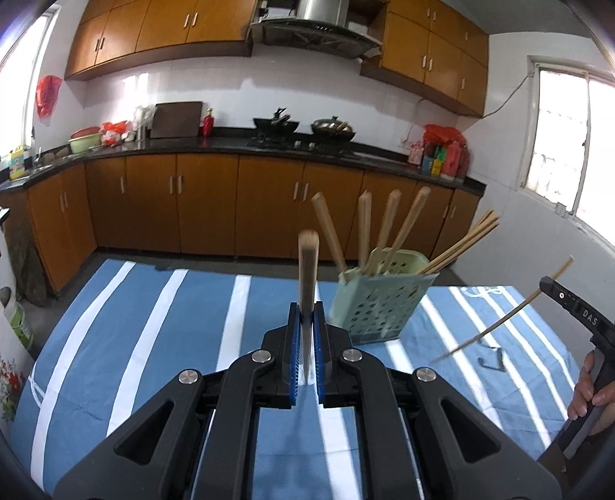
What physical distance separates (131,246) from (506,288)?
2.08 m

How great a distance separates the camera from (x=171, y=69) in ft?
4.08

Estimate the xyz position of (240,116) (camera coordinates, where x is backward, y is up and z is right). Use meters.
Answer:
(-1.574, 1.025, -0.516)

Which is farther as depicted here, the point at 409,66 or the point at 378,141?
the point at 378,141

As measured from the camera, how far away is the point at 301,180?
136.1 centimetres

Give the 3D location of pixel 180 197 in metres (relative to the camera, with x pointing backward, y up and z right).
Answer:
(-1.264, 0.318, -0.766)

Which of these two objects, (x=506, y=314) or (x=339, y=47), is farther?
(x=339, y=47)

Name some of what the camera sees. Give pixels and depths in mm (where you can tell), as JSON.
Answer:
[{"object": "blue striped tablecloth", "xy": [154, 327], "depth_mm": 300}, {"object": "wooden-handled utensil", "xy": [308, 265]}, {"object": "pale green perforated holder", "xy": [379, 300], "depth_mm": 305}]

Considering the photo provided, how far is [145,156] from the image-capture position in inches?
42.83

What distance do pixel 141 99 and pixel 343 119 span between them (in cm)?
172.8

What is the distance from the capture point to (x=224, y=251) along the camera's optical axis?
151.2 cm

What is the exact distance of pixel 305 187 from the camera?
138.5 cm

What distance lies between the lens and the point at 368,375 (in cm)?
6.3

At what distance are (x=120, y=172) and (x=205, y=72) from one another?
0.99m

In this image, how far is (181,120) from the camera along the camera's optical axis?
143.2 centimetres

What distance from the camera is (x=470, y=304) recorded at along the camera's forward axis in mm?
494

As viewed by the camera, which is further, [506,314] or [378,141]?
[378,141]

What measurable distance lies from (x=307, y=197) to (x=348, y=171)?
0.30 metres
